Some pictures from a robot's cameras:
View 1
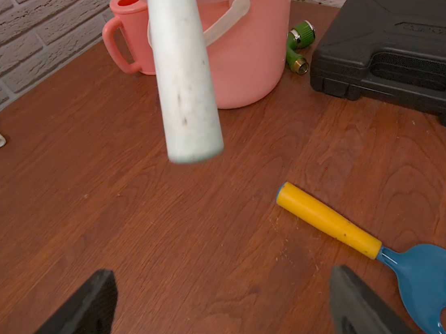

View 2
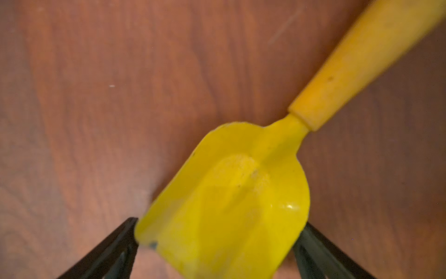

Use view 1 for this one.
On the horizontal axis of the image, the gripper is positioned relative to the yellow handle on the left.
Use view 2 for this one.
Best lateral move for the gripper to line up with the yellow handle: right.
